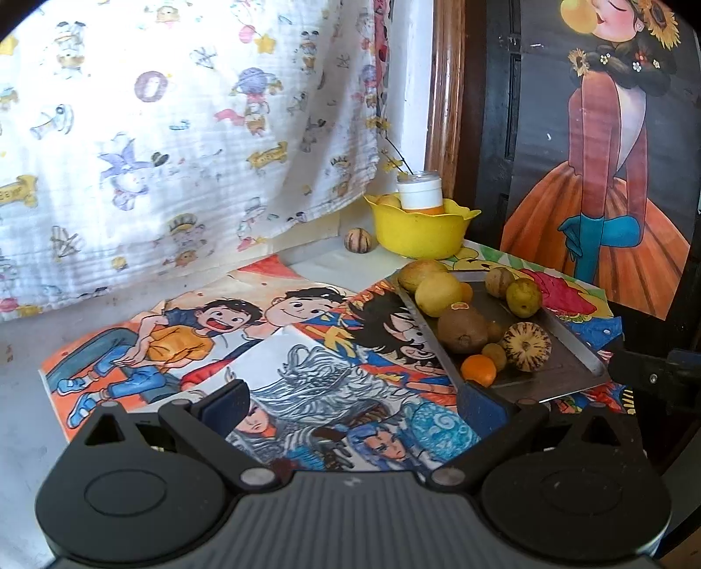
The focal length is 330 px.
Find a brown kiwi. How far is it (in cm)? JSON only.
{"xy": [462, 329], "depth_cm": 30.7}
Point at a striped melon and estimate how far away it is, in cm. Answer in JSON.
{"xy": [527, 347], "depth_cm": 28.4}
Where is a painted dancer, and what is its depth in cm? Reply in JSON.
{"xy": [614, 175], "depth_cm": 60.5}
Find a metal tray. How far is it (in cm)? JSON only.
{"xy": [565, 350], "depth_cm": 33.4}
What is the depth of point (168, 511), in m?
0.04
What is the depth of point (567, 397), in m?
0.26
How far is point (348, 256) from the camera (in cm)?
59.3
